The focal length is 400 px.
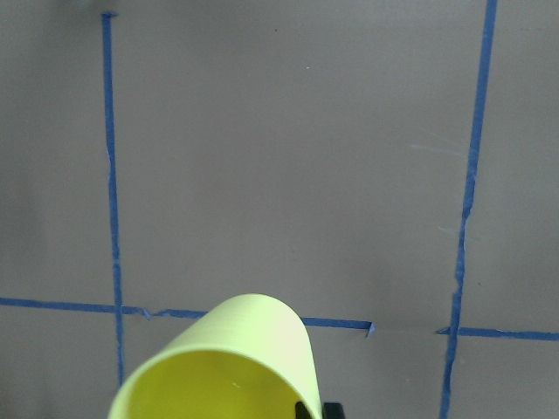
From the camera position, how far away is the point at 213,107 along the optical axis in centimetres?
44.7

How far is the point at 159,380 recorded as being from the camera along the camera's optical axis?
183 millimetres

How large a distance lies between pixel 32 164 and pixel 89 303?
0.180 m

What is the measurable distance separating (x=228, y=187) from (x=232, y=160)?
3.1cm

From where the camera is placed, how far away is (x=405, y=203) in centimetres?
44.2

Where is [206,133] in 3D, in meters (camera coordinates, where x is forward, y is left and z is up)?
(0.453, 0.083, 0.083)

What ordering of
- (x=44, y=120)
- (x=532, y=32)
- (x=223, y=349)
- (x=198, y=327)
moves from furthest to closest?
(x=44, y=120)
(x=532, y=32)
(x=198, y=327)
(x=223, y=349)

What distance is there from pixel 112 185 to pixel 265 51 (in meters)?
0.232

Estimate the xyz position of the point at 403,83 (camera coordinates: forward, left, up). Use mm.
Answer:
(424, -129, 131)

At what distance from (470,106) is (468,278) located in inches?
7.30

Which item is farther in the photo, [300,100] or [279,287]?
[279,287]

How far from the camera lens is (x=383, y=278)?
0.457 metres

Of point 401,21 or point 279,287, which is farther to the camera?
point 279,287

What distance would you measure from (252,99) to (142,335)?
0.314 m

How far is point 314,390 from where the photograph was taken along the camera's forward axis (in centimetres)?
17.0

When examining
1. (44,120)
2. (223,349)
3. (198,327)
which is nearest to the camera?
(223,349)

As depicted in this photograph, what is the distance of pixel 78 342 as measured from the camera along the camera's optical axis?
507 millimetres

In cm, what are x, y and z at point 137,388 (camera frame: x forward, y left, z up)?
(17.4, 6.2, -7.7)

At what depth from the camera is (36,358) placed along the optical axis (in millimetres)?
516

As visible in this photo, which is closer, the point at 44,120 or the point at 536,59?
the point at 536,59

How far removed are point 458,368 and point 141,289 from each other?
1.253 ft

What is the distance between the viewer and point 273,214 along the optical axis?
0.459 meters

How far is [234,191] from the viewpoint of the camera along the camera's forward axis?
45.9cm
